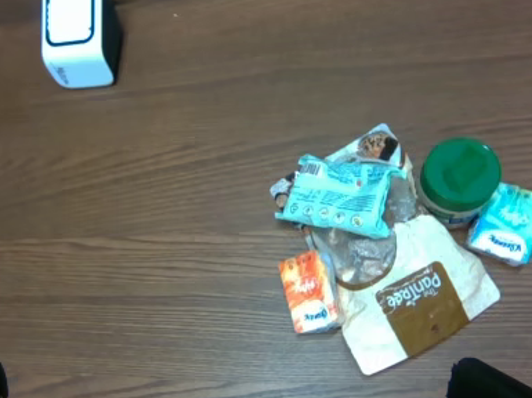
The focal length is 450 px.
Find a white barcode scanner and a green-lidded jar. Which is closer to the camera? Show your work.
White barcode scanner: at (80, 22), depth ~ 58.6 cm
Green-lidded jar: at (462, 173), depth ~ 39.9 cm
Depths: 39.9 < 58.6
Answer: green-lidded jar
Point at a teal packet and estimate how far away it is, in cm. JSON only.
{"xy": [339, 194], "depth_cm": 45.3}
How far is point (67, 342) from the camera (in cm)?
51.8
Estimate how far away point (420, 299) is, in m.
0.41
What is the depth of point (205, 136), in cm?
57.1
